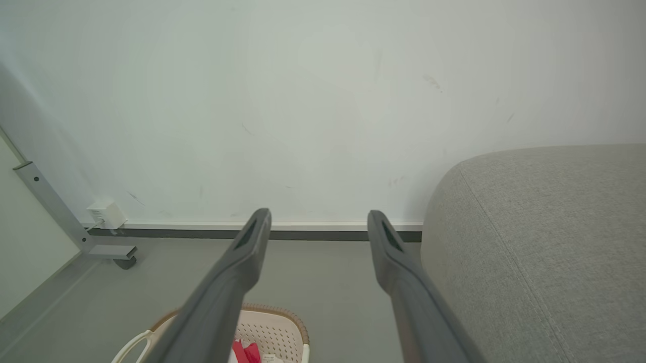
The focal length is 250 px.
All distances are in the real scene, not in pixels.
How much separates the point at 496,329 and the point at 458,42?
47.0cm

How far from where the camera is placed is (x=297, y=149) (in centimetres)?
60.8

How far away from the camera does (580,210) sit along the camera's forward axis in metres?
0.242

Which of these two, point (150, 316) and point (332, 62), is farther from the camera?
point (150, 316)

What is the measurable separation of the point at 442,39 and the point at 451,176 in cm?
25.5

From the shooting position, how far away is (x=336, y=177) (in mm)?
635

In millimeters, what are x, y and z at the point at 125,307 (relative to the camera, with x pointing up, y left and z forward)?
(-296, 544, 653)

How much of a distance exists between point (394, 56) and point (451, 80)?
4.76 inches

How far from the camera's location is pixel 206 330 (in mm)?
59

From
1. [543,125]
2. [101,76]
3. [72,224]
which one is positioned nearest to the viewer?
[543,125]

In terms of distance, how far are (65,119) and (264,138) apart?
0.610 m

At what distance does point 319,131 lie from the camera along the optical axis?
573 mm

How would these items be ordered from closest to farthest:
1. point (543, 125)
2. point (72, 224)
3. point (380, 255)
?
point (380, 255)
point (543, 125)
point (72, 224)

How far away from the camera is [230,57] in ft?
1.675

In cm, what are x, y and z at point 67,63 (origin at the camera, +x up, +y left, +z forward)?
(34.7, 64.1, 57.2)

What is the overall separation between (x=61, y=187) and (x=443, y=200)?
48.11 inches

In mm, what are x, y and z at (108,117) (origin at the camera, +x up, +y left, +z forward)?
(227, 581, 643)

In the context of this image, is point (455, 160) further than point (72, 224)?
No

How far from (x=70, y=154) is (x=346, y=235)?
0.907 m

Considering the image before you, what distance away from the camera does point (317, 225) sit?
2.386 feet

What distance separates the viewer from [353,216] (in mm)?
700

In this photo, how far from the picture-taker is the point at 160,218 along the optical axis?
837 millimetres

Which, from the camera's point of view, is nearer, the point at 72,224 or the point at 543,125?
the point at 543,125
